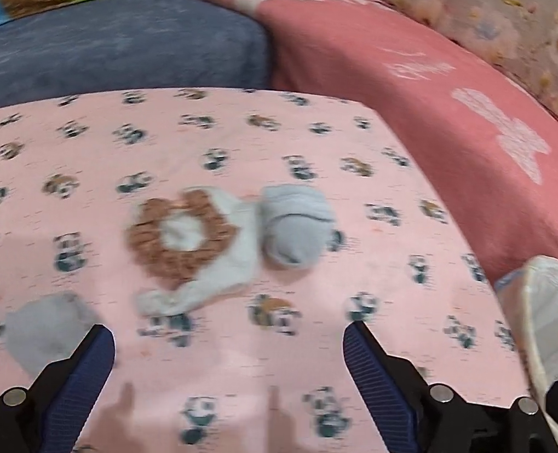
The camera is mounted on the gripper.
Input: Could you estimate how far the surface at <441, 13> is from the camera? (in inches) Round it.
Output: 35 in
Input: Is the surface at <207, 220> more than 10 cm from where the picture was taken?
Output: yes
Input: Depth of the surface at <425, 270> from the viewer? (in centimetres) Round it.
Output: 29 cm
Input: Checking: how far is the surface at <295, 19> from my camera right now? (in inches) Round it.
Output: 23 in
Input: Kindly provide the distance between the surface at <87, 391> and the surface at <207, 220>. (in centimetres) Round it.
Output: 17 cm
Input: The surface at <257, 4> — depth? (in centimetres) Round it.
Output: 63 cm
